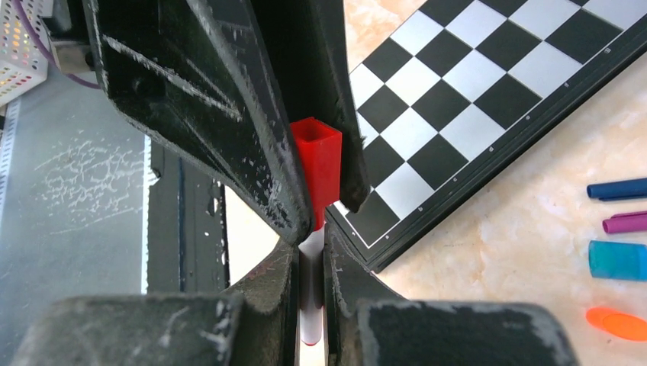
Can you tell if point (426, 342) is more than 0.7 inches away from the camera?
yes
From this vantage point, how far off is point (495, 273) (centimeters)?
Approximately 26.8 centimeters.
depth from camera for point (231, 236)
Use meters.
Depth: 0.378 meters.
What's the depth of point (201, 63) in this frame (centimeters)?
8.7 centimeters.
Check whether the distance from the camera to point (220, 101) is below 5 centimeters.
no
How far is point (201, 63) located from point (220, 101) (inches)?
Around 0.4 inches.
